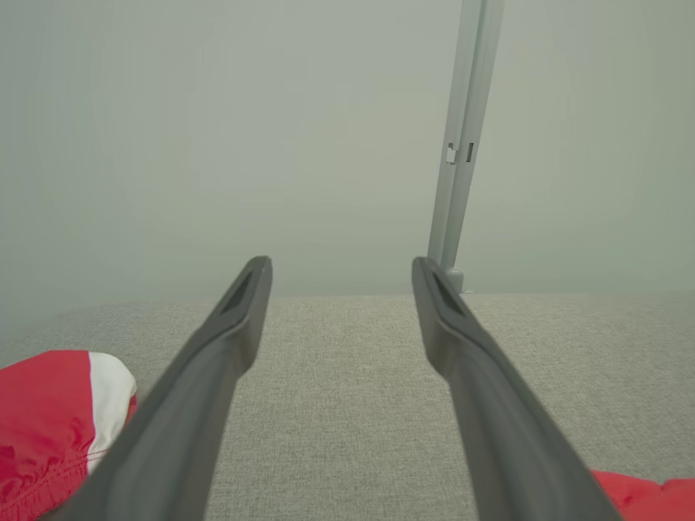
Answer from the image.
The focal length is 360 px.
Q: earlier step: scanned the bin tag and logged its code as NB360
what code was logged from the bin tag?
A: NB360
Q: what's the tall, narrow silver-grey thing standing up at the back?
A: a metal post or frame
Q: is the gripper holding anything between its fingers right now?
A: no, there's nothing between the fingers.
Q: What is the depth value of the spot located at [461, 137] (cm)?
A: 63.6 centimeters
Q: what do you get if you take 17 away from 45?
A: 45 minus 17 is 28.
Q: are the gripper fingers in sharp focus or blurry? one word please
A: blurry
